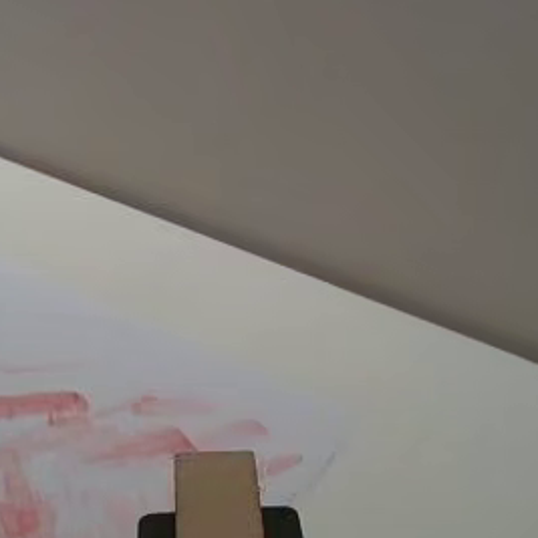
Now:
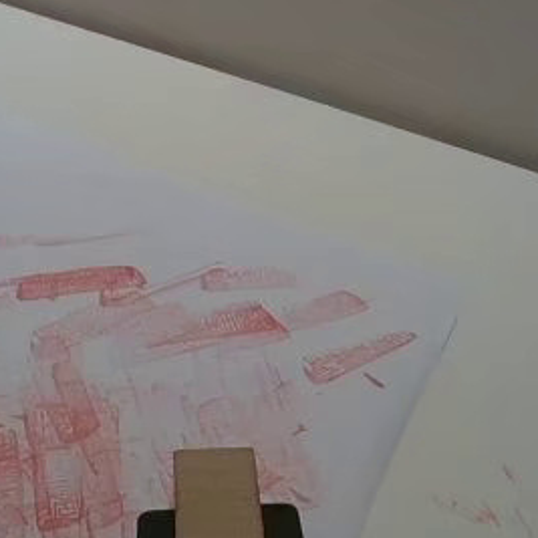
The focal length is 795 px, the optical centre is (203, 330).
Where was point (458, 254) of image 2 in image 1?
[348, 390]
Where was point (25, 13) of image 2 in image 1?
[7, 163]
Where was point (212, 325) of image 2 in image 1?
[139, 444]
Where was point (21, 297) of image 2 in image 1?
out of view
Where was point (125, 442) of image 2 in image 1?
out of view
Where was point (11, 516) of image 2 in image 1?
out of view
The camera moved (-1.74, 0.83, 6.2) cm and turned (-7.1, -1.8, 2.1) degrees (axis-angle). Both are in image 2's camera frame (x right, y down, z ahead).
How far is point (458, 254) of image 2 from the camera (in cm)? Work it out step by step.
Match in image 1: (348, 390)
Lens distortion: small
With the camera's turn undone = (348, 390) rotated by (7.1, 1.8, -2.1) degrees = (374, 286)
Shift in x = 374 - 458 = -84 px
Pixels from centre = 374 - 203 = 171 px
Depth = (focal length * move right - pixels from centre * move ahead) / shift = (795 * (-1.74) - 171 * 6.2) / (-84) = (-1383.3 - 1060.2) / (-84) = -2443.5 / (-84) = 29.1 cm
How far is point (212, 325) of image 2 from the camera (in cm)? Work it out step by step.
Match in image 1: (139, 444)
Lens distortion: small
With the camera's turn undone = (139, 444) rotated by (7.1, 1.8, -2.1) degrees = (167, 346)
Shift in x = 167 - 212 = -45 px
Pixels from centre = 167 - 203 = -36 px
Depth = (focal length * move right - pixels from centre * move ahead) / shift = (795 * (-1.74) - (-36) * 6.2) / (-45) = (-1383.3 - (-223.2)) / (-45) = -1160.1 / (-45) = 25.8 cm
